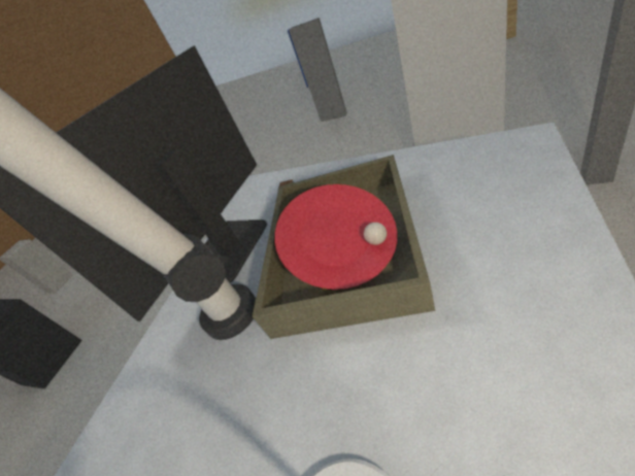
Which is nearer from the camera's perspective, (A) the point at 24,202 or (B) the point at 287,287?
(A) the point at 24,202

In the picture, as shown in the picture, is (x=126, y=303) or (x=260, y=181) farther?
(x=260, y=181)

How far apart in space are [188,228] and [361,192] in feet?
1.297

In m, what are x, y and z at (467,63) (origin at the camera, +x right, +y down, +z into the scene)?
(0.667, -0.775, 1.489)

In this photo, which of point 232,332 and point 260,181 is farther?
point 260,181

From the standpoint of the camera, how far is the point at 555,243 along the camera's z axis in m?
0.571

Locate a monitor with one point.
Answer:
(154, 174)

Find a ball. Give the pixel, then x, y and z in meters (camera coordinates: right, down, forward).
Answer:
[375,233], at (0.109, -0.009, 0.626)

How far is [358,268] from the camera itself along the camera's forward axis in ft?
2.080

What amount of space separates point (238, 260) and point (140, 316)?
24.2cm

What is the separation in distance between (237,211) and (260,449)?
2.176 feet

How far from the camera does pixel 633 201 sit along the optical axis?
1325 millimetres

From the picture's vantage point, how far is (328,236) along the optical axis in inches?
26.80

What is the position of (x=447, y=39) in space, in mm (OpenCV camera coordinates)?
(561, -853, 1444)

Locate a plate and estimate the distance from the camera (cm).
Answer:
(334, 236), 68.0 cm

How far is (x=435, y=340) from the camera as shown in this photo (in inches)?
20.49

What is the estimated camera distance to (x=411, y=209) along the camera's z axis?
756 mm

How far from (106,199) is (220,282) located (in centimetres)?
22.2

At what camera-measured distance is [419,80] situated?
1.587 m

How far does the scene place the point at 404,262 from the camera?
2.131 ft
